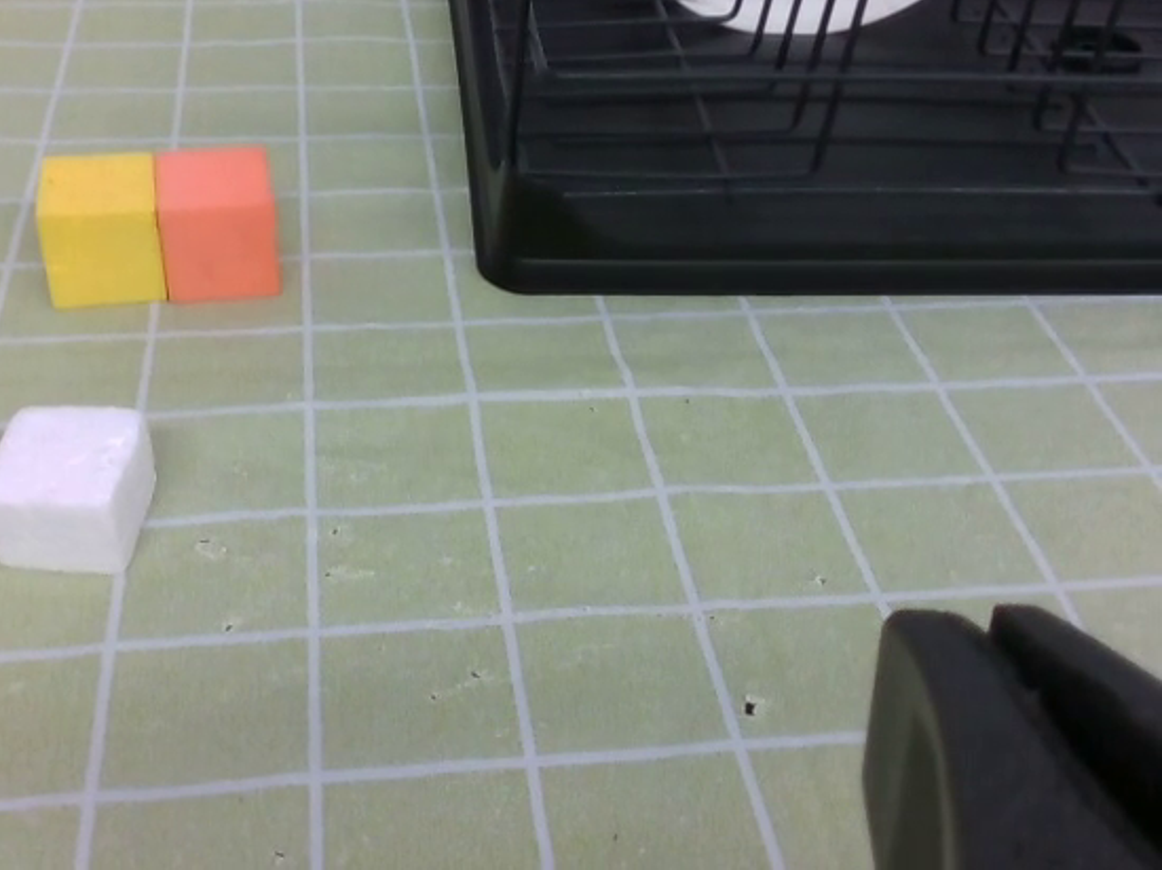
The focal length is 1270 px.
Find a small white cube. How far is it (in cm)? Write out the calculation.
Location: (66, 488)
Edge pixels: (61, 570), (71, 405)
Size in pixels = √((71 - 61)² + (570 - 405)²) = 165 px
Physical size ≈ 4.3 cm
Depth = focal length × physical size / size in pixels = 1270 × 4.3 / 165 = 33.1 cm
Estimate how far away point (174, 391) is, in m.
0.388
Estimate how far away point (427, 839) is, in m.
0.278
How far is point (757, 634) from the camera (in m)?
0.324
